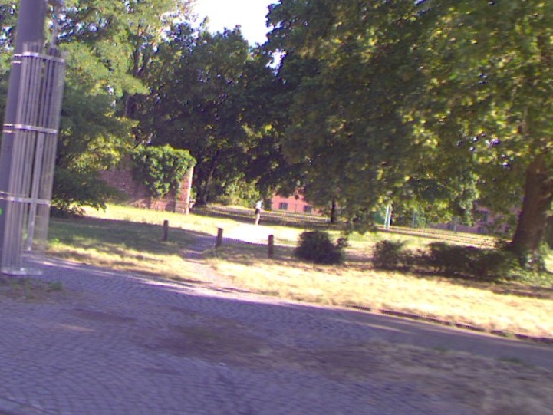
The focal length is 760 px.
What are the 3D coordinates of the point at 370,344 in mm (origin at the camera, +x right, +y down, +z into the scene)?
(1032, 1527, 9275)

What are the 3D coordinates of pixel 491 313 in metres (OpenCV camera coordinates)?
(3.13, 1.53, 12.49)

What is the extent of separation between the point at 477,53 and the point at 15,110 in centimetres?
707

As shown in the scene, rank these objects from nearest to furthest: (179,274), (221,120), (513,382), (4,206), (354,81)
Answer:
(513,382)
(4,206)
(179,274)
(354,81)
(221,120)

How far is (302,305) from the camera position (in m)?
11.8

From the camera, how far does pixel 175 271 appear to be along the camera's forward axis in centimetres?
1377

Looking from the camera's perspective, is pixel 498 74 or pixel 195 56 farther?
pixel 195 56

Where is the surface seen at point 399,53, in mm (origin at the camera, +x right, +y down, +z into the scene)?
(2510, -3143, 16937)

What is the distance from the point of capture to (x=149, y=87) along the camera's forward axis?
177 ft

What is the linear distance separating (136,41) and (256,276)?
38.9 m

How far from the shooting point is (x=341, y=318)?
11.0 m

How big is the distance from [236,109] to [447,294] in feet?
122

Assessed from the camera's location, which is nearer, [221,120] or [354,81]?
[354,81]

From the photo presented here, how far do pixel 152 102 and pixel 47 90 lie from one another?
45.7 metres

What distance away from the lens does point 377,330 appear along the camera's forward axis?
10.5 m

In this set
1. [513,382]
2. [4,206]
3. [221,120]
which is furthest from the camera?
[221,120]

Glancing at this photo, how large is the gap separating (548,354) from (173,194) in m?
35.3

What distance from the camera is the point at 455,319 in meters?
11.9

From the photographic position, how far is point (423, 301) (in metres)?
12.9

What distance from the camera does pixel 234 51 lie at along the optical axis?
54.1m

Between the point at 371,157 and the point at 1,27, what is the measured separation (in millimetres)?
35230

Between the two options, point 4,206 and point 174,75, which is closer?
point 4,206

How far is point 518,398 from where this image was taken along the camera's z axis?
748cm
